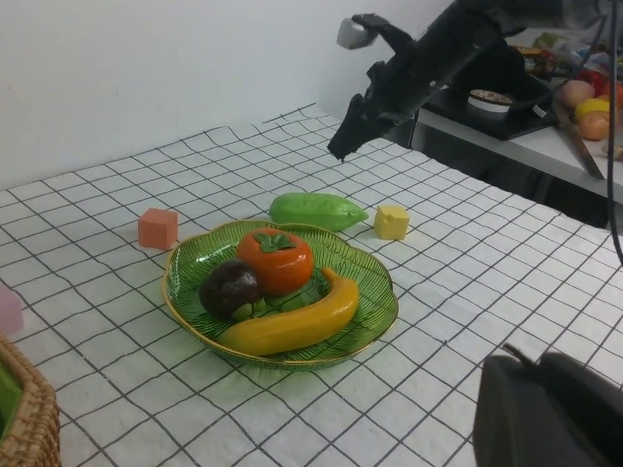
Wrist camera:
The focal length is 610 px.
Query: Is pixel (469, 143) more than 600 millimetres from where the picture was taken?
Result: yes
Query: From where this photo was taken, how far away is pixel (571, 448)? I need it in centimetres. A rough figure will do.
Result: 9 centimetres
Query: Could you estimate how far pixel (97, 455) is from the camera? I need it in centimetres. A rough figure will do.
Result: 47 centimetres
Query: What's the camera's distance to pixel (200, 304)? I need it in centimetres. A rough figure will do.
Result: 62 centimetres
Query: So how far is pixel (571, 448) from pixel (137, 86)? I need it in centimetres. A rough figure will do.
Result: 88 centimetres
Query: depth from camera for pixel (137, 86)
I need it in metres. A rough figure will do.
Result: 0.88 metres
